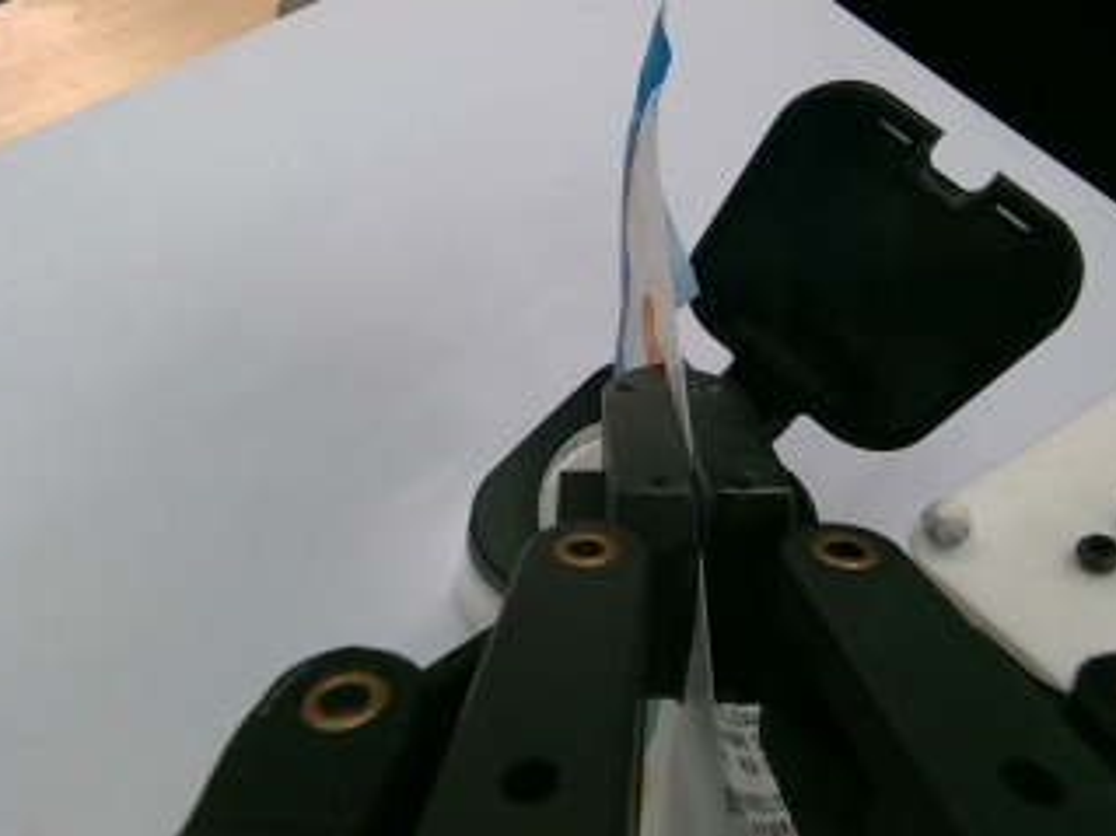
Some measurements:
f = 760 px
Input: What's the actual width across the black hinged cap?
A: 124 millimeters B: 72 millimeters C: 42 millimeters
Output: B
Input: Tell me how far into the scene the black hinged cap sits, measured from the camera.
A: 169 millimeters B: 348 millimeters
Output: A
